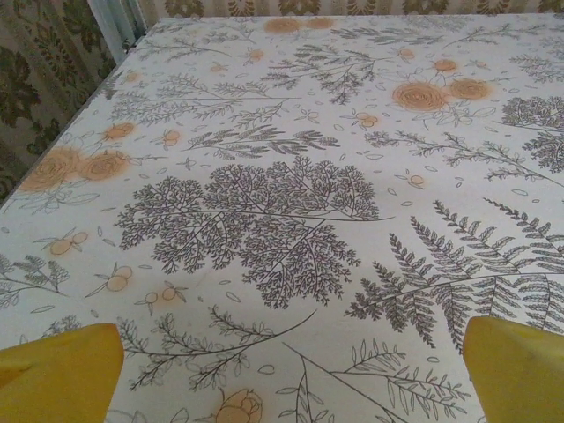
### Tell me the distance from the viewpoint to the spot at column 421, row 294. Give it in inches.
about 6.6 inches

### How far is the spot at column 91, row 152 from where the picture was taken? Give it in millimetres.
about 252 millimetres

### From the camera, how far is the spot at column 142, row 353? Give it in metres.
about 0.157 metres

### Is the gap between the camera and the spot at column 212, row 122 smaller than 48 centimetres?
yes

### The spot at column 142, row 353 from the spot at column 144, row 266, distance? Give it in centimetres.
about 4.8 centimetres

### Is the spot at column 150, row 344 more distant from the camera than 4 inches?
yes

